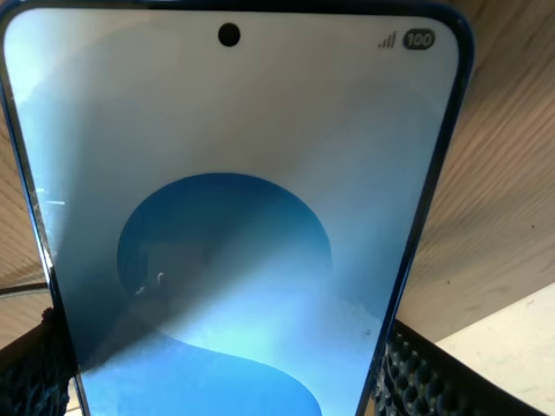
(1) wrist camera vertical offset from the gripper axis to the phone near (230, 127)
Report lengths in cm.
Solution: Up by 5.6 centimeters
(2) Measure the sideways offset of the phone near (230, 127) from the jaws. Report lengths in cm.
Solution: Right by 0.2 centimeters
